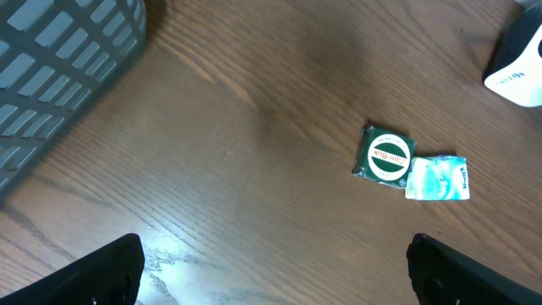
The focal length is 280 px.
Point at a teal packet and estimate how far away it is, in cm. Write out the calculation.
Location: (437, 182)
Edges: (408, 178), (467, 178)
Size in pixels = 467 - 408 = 59 px
Physical size ≈ 7.6 cm
Depth = focal length × physical size / size in pixels = 280 × 7.6 / 59 = 36.1 cm
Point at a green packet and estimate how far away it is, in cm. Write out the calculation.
Location: (384, 152)
Edges: (378, 181), (390, 132)
Size in pixels = √((390 - 378)² + (181 - 132)²) = 50 px
Physical size ≈ 6.1 cm
Depth = focal length × physical size / size in pixels = 280 × 6.1 / 50 = 34.2 cm
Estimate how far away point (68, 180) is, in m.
0.30
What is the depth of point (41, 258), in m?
0.29
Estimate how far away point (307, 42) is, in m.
0.36
